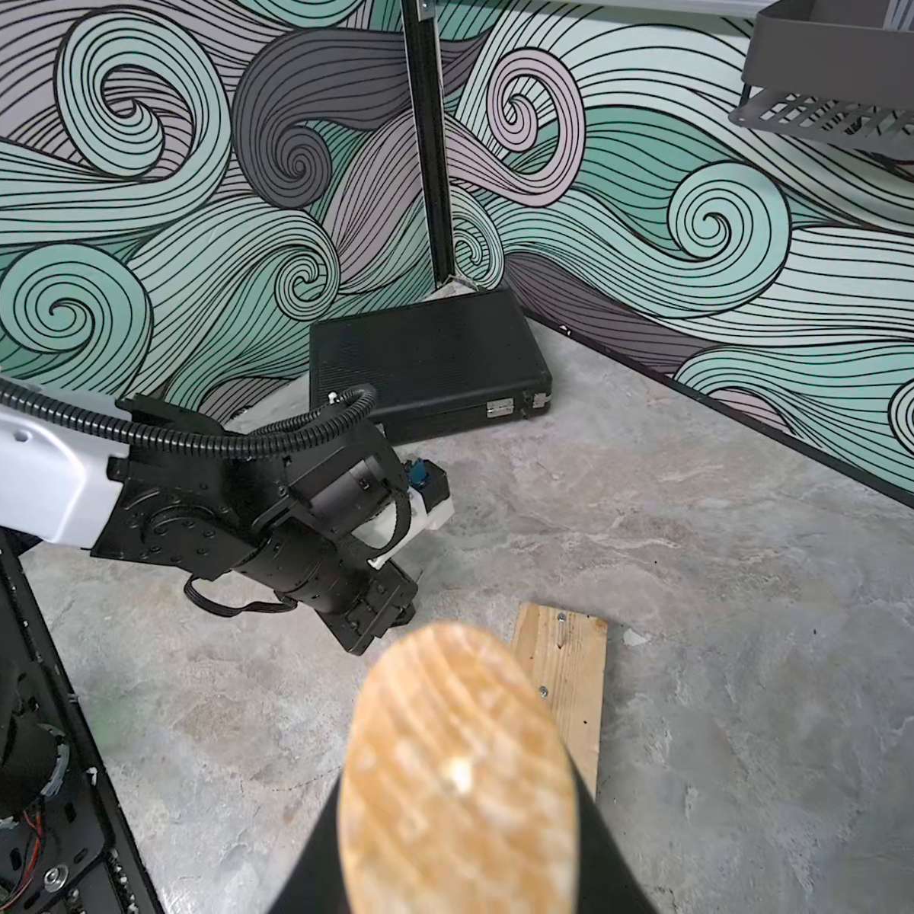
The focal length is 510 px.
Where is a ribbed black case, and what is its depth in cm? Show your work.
Pixel: (449, 359)
Edge pixels: (311, 392), (538, 348)
Span in pixels = sqrt((538 - 311)^2 + (392 - 348)^2) = 231 px
Actual span ≈ 29.9 cm
Depth = focal length * actual span / span in pixels = 510 * 29.9 / 231 = 66.0 cm
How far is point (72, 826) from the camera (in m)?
0.40
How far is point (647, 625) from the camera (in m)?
0.49
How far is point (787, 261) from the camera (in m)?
0.55
